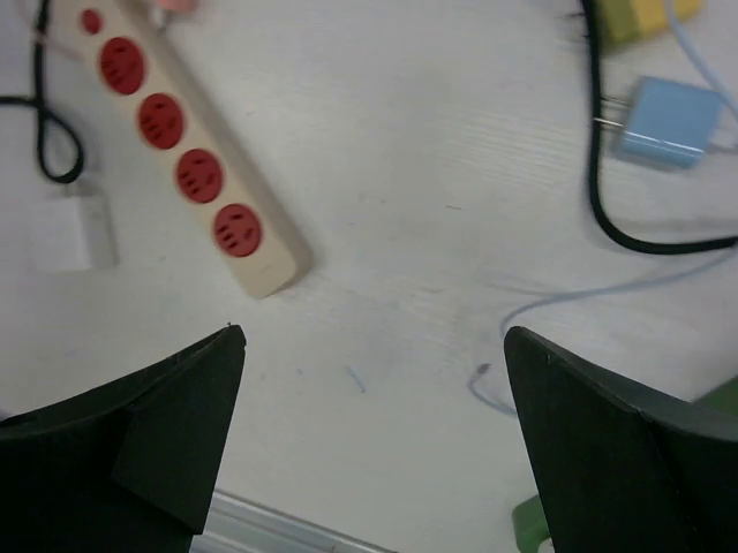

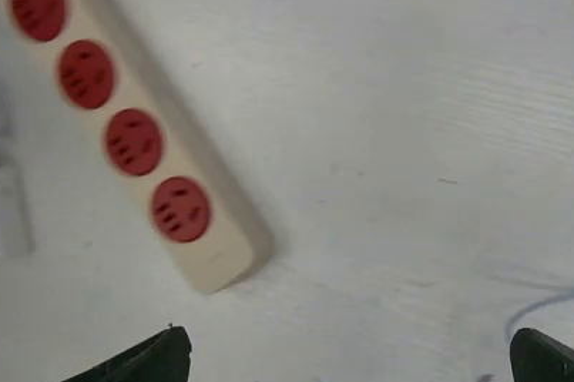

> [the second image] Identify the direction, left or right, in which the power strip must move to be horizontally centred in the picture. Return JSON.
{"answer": "right"}
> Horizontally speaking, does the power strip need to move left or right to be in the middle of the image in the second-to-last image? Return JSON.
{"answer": "right"}
